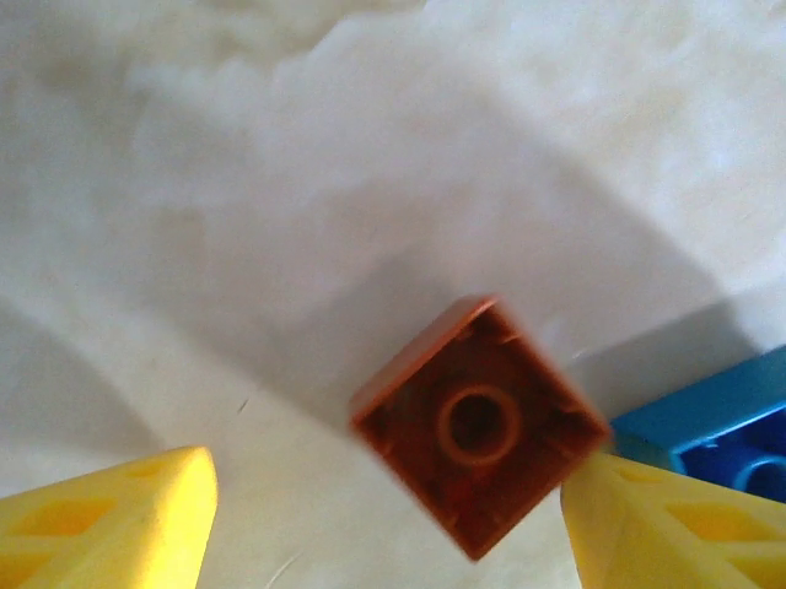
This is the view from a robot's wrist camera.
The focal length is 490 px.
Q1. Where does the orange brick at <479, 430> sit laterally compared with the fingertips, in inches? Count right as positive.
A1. 0.7

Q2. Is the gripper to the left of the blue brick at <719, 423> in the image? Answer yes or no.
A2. yes

